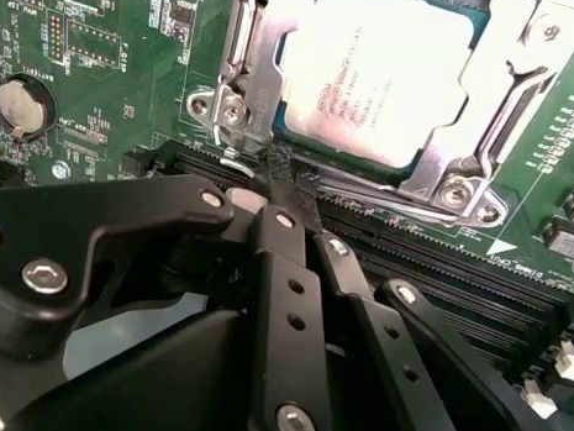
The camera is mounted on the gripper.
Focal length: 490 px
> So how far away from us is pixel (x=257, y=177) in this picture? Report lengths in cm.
Estimated at 14.6 cm.
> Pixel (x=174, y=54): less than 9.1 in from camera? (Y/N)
Y.
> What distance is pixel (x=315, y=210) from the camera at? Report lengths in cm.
Close to 13.5 cm.
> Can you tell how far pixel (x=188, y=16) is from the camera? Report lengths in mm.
Around 142 mm.
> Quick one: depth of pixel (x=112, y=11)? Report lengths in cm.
14.8 cm or so.
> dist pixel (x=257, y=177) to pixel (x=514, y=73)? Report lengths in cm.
7.2 cm or so.
